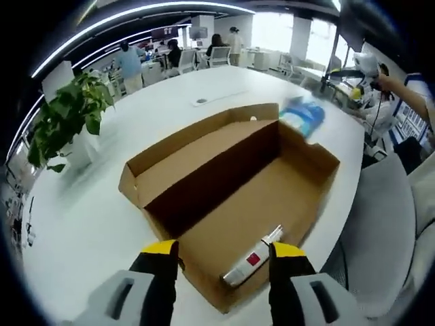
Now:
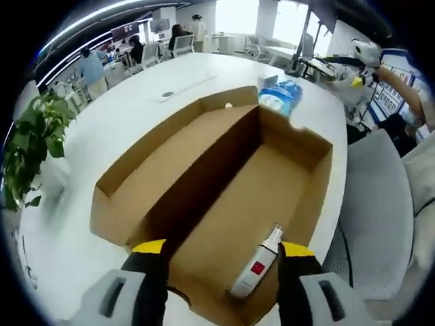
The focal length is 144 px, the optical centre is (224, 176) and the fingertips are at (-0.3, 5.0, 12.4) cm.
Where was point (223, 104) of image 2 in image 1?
[249, 117]
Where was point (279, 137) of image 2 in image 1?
[293, 151]
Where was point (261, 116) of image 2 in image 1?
[279, 130]
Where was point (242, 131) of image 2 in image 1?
[261, 142]
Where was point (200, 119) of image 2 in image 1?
[227, 127]
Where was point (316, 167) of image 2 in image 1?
[324, 181]
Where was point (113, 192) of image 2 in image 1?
[139, 174]
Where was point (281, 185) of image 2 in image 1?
[289, 193]
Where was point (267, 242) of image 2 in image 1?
[267, 238]
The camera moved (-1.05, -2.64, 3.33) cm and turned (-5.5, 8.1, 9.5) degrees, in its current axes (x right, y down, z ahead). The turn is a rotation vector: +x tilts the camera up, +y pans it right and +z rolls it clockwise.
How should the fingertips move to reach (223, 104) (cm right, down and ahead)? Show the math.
Match in image 1: (249, 117)
Lens distortion: small
Without the rotation = (249, 117) rotated by (5.5, -8.1, -9.5) degrees = (218, 99)
Disparity in x = 218 - 223 = -5 px, too small to triangulate
Estimated depth ≈ 28.3 cm
Right of the camera ≈ 0.0 cm
Down from the camera ≈ -15.4 cm
Offset = (right, down, depth) - fingertips = (0.0, -15.4, 28.3) - (-0.3, 5.0, 12.4) = (0.3, -20.4, 15.9) cm
If I closed now, would that point be between the fingertips? no
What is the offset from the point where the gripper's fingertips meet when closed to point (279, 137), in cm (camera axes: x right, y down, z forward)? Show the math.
Match in image 1: (293, 151)
Lens distortion: too large to triangulate
Estimated depth ≈ 25.4 cm
Right of the camera ≈ 10.5 cm
Down from the camera ≈ -7.4 cm
Offset = (right, down, depth) - fingertips = (10.5, -7.4, 25.4) - (-0.3, 5.0, 12.4) = (10.8, -12.4, 13.0) cm
If I closed now, would that point be between the fingertips? no
